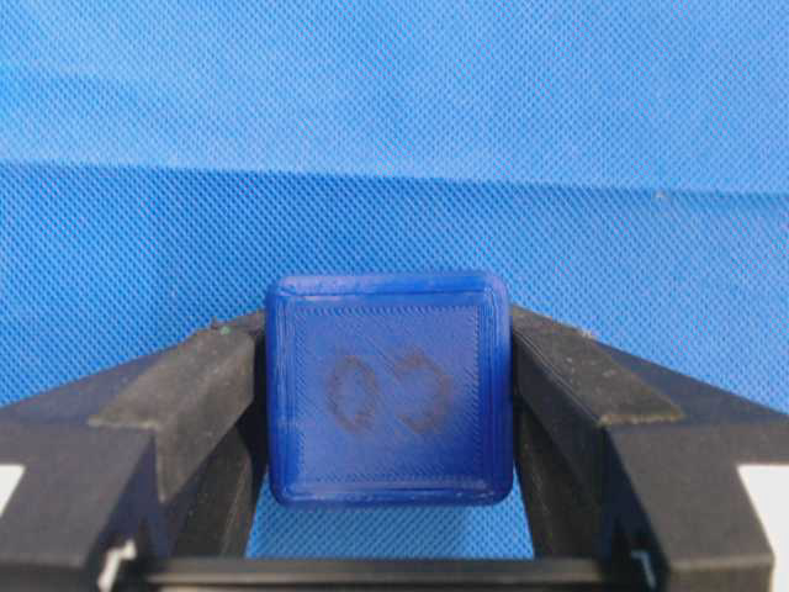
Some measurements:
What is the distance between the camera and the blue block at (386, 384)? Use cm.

13.3cm.

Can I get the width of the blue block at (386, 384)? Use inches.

1.6in.

